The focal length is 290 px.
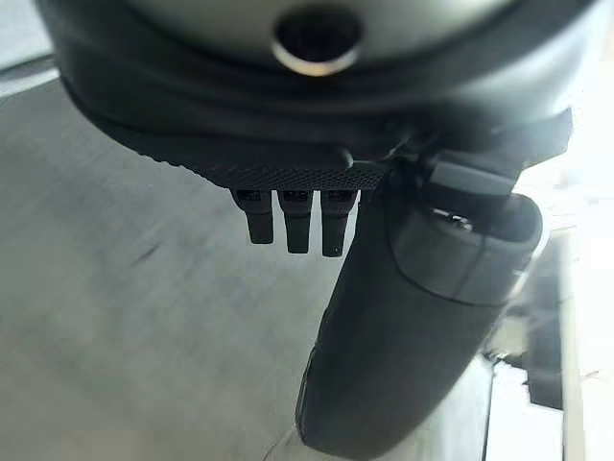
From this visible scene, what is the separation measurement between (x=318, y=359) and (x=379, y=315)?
32 mm

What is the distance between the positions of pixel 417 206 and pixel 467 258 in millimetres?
14

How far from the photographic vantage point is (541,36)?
40 millimetres

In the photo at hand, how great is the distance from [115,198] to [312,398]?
59.3 cm

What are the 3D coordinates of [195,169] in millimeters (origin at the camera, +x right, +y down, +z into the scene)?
(-32, -19, 74)

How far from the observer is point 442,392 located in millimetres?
78

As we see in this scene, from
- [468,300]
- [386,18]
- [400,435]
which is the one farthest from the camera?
[400,435]

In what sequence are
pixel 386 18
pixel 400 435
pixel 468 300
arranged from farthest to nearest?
pixel 400 435 → pixel 468 300 → pixel 386 18

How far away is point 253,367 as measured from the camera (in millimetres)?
702

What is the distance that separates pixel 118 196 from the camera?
1.764 feet

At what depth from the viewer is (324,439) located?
94 mm

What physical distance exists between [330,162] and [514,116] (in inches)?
1.35

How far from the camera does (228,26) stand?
0.041 meters

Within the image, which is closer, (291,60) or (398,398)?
(291,60)

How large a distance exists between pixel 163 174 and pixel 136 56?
651 mm

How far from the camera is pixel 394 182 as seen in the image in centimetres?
6.2

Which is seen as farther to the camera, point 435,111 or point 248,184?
point 248,184

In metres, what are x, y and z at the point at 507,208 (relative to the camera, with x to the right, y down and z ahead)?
(0.039, -0.007, 0.061)

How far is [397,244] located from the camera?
2.41 inches

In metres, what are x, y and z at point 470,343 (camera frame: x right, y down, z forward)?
(0.035, 0.024, 0.069)

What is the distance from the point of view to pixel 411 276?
63mm

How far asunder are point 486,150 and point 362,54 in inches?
1.14

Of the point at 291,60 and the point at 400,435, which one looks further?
the point at 400,435
